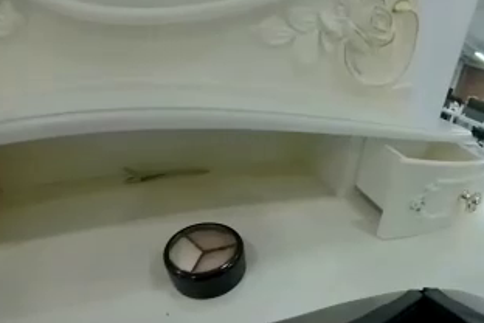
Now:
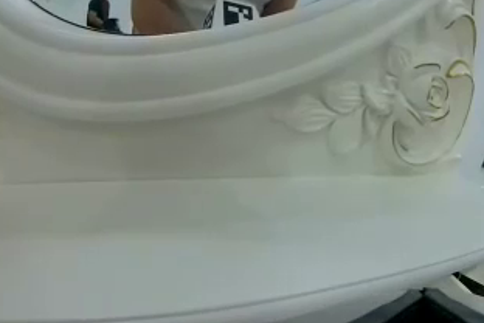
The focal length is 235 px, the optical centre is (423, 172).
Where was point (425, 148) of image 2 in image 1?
[377, 73]
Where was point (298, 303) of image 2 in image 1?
[249, 119]
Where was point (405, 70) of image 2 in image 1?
[353, 1]
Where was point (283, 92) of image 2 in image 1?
[256, 11]
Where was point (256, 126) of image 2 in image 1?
[234, 37]
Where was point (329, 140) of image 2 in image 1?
[291, 54]
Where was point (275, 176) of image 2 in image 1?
[246, 80]
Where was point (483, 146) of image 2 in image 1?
[441, 91]
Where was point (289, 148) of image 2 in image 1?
[258, 57]
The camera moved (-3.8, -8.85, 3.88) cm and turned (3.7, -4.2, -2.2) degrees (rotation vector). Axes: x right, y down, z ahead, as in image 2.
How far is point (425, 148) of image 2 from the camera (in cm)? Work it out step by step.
In image 1: (377, 73)
Lens distortion: too large to triangulate
Estimated depth ≈ 27.5 cm
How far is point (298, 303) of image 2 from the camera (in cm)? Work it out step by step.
In image 1: (249, 119)
Lens distortion: too large to triangulate
Estimated depth ≈ 9.3 cm
